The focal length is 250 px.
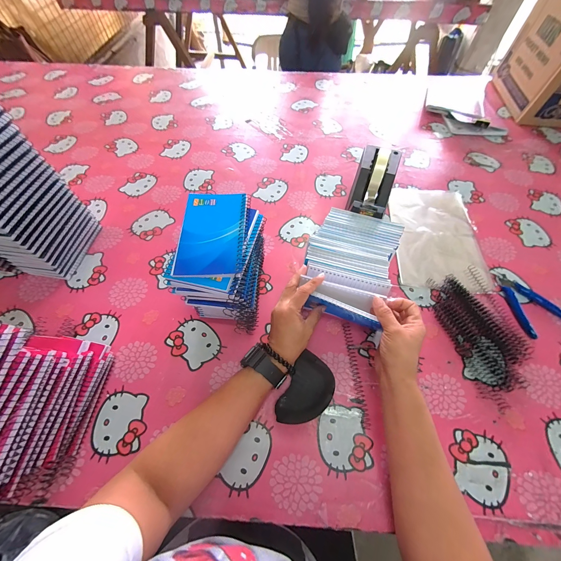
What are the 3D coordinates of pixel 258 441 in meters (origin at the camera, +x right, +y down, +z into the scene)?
(-0.031, 0.227, 0.345)

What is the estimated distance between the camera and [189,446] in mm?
287

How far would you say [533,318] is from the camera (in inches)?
16.95

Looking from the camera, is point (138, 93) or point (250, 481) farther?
point (138, 93)

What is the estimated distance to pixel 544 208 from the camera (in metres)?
0.562

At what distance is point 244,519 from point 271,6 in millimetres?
2148

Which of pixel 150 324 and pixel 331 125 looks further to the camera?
pixel 331 125

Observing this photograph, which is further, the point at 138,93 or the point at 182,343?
the point at 138,93

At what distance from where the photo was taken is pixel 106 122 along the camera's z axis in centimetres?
73.5

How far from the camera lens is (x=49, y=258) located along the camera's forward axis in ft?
1.415

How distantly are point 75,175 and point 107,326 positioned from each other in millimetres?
446

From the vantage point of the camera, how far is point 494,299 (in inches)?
17.29

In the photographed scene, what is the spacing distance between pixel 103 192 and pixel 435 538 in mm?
820

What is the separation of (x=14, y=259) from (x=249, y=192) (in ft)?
1.502

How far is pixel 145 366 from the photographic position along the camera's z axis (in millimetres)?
392

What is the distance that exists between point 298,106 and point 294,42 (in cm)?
81.1

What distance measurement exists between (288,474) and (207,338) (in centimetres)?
22.7

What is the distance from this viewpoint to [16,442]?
26.0cm

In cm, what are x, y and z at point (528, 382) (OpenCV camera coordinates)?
(37.3, 15.4, 37.0)

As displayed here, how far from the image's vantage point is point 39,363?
0.282 metres

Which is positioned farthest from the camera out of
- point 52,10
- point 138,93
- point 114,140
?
point 52,10

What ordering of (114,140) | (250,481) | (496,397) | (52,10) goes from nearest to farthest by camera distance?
(250,481) → (496,397) → (114,140) → (52,10)

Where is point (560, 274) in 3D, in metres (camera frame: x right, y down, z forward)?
(0.540, -0.012, 0.473)
